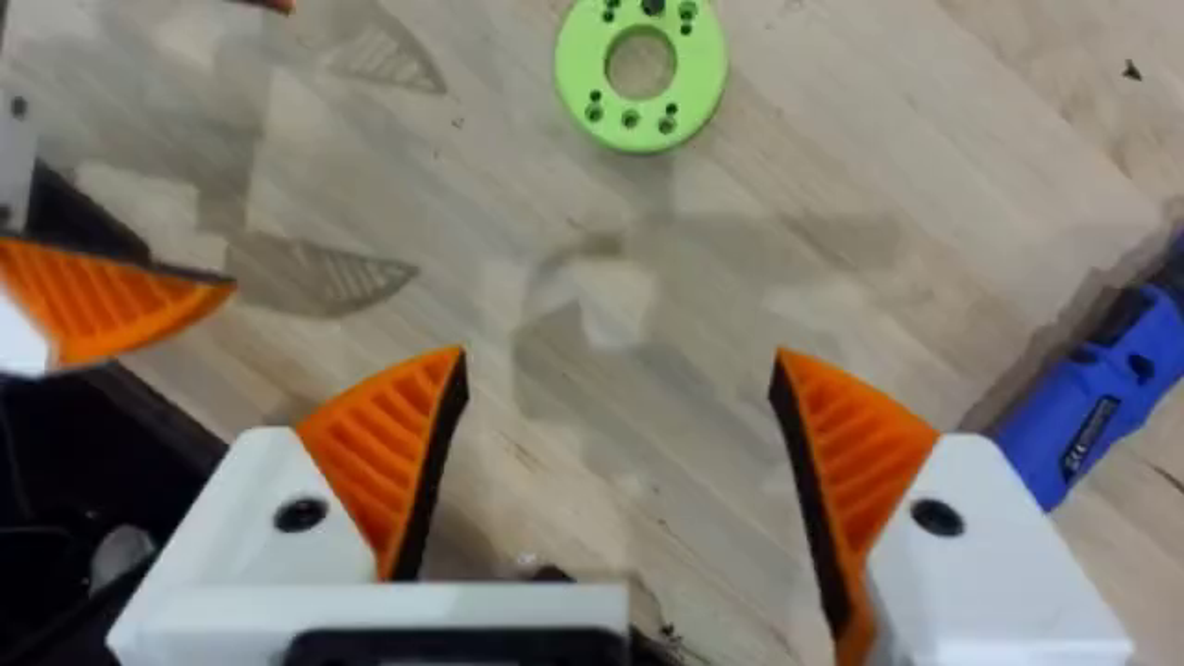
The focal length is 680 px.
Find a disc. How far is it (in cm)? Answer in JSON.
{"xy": [641, 69], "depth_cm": 36.7}
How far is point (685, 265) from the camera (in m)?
0.388
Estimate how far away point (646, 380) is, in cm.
40.0
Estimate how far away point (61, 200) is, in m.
0.381
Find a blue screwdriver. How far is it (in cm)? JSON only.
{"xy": [1110, 400], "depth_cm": 35.5}
